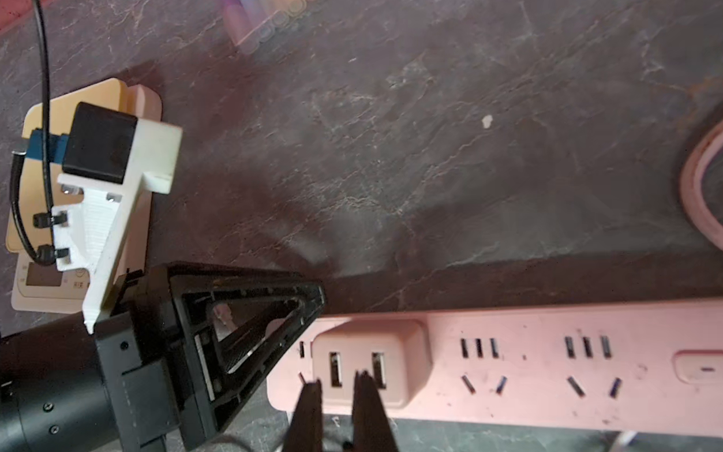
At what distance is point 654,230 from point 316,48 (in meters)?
0.22

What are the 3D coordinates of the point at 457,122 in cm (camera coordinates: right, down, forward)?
(5.6, -5.8, 23.2)

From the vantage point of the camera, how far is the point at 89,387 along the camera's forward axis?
15.5 centimetres

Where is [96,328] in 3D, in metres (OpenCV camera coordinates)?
(-0.099, 0.035, 0.141)

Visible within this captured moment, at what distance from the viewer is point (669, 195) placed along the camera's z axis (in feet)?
0.64

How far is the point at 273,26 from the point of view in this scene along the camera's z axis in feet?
0.91

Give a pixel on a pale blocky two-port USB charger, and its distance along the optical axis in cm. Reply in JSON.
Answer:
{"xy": [404, 352], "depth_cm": 15.7}

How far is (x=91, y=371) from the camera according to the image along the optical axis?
6.14 inches

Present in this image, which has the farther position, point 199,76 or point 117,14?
point 117,14

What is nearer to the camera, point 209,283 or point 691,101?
point 209,283

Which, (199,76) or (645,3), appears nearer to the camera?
(645,3)

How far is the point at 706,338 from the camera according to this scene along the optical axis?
164 millimetres

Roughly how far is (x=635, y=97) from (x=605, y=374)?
0.13 meters

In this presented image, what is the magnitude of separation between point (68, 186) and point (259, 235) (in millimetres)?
123

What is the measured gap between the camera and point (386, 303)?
0.23m

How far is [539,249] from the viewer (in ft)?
0.69

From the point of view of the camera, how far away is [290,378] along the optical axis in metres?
0.22

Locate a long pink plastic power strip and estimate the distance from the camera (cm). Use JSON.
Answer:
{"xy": [618, 370], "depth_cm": 17.0}

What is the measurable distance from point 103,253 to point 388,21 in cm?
21.3
